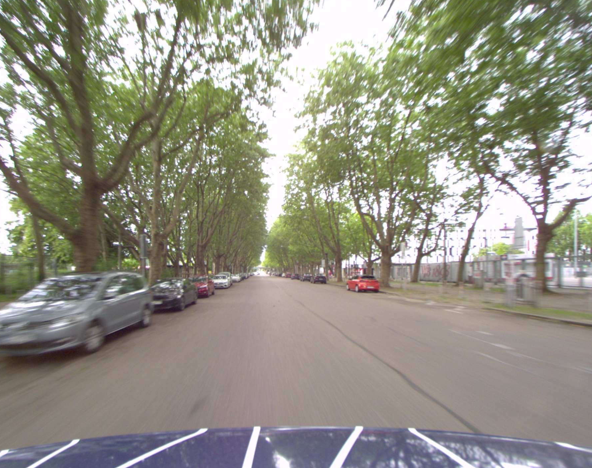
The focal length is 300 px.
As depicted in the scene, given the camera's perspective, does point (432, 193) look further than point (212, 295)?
Yes

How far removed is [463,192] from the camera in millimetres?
37483

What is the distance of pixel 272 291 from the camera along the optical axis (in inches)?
982

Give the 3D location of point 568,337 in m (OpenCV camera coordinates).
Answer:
(7.11, 2.81, 8.72)

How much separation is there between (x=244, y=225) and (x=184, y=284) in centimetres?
5417

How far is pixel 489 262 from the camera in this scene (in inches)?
1606

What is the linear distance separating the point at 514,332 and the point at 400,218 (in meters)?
41.5

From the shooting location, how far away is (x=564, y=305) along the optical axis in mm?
16009

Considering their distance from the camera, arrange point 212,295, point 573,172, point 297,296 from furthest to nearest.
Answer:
1. point 573,172
2. point 212,295
3. point 297,296

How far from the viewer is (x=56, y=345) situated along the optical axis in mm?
4601

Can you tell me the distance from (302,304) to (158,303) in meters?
6.87

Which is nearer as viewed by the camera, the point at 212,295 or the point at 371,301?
the point at 371,301

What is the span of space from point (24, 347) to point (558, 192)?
33.2 meters

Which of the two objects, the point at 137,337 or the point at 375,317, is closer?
the point at 137,337

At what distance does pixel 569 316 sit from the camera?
39.9 ft

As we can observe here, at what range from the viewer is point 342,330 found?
27.5 ft

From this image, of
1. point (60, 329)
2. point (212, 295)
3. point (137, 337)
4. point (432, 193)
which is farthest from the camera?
point (432, 193)

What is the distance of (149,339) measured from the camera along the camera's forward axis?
7.14 meters

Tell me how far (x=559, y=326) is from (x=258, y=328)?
973cm

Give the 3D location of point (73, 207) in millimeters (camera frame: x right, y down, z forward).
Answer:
(-23352, -2828, 29398)

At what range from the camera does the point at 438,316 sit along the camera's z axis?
1182 centimetres

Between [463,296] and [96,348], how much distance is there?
21115 millimetres

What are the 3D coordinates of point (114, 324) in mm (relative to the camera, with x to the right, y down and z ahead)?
(-4211, 2057, 6261)
